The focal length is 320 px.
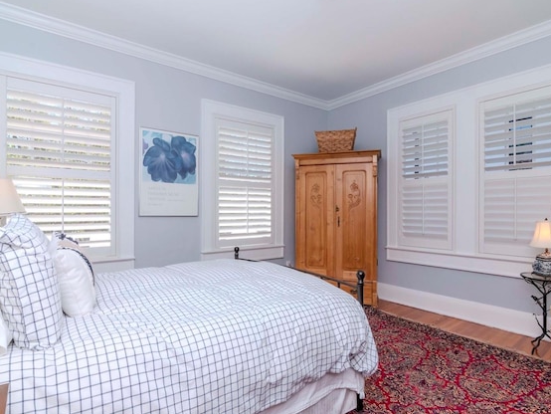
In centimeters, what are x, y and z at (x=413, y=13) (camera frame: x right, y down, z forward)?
(115, -162, 270)

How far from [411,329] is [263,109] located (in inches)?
122

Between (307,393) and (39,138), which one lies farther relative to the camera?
(39,138)

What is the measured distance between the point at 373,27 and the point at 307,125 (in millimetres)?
1933

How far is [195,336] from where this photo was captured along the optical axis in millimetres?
1258

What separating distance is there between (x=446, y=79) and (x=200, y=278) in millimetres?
3470

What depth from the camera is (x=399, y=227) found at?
13.4 ft

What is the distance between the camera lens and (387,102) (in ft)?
13.8

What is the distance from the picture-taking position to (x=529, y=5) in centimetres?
264

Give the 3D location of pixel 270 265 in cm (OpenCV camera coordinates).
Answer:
(-5, 46, 252)

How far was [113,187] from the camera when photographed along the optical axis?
311 centimetres

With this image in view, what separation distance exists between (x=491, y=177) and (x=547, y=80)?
3.15ft

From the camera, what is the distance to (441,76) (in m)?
3.70

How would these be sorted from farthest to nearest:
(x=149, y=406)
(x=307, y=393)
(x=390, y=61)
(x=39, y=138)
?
(x=390, y=61), (x=39, y=138), (x=307, y=393), (x=149, y=406)

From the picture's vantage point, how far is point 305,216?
419 centimetres

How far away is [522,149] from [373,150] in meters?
1.42

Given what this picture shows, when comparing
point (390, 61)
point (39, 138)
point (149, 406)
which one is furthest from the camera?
point (390, 61)

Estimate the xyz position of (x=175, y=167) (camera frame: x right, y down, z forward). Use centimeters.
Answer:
(-109, -43, 346)

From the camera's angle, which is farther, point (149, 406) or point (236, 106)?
point (236, 106)

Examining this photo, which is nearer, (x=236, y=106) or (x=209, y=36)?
(x=209, y=36)

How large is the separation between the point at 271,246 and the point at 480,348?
8.10 feet

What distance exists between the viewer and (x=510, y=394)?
2056mm

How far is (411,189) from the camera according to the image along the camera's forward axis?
3.97m
